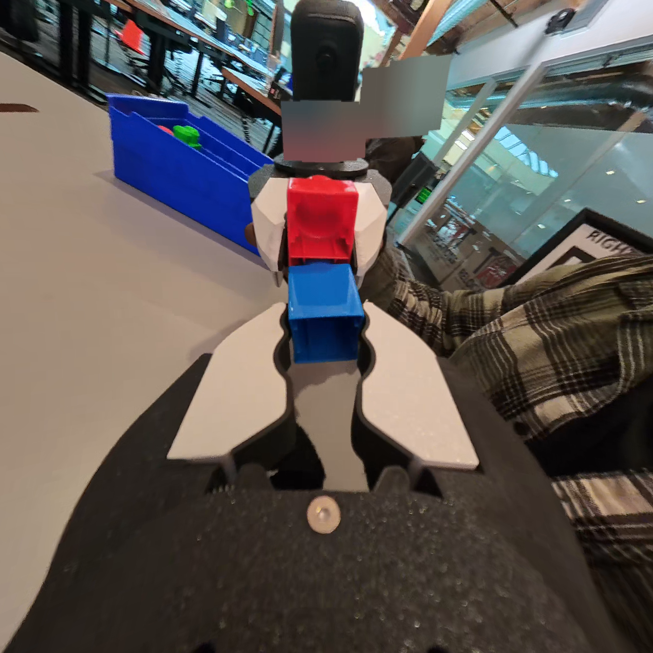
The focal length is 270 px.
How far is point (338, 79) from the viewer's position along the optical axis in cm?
18.4

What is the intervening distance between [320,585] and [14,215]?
0.42 meters

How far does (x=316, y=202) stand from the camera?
12.3cm

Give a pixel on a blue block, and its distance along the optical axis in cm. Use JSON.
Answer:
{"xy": [323, 300], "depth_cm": 11.7}

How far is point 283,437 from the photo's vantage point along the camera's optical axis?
0.07m

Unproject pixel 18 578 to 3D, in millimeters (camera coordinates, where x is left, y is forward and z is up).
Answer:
(152, 135, -124)

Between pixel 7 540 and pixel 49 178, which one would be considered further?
pixel 49 178

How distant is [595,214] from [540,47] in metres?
4.20

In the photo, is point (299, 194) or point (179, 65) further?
point (179, 65)

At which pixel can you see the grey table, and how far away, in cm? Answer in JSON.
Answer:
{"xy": [88, 282], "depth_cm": 26.7}

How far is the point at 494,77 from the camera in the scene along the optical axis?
3.77 m

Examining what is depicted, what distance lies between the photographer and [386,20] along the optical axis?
4966 millimetres

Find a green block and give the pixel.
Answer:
(187, 136)

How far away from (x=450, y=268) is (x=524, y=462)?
4052mm

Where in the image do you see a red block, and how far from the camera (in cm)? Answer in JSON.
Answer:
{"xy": [319, 219], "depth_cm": 12.8}

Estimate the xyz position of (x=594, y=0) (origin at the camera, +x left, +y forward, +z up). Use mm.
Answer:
(-2469, 2522, 3001)

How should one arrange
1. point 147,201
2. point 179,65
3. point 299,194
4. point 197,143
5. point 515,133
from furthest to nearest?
point 179,65 > point 515,133 > point 197,143 > point 147,201 > point 299,194

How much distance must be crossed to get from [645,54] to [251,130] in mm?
4228

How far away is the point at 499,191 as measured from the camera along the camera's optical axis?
11.603 ft

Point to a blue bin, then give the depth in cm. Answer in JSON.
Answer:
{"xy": [169, 166], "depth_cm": 38.7}

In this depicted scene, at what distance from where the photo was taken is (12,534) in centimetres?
14.3

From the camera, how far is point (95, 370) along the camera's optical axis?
0.710 ft
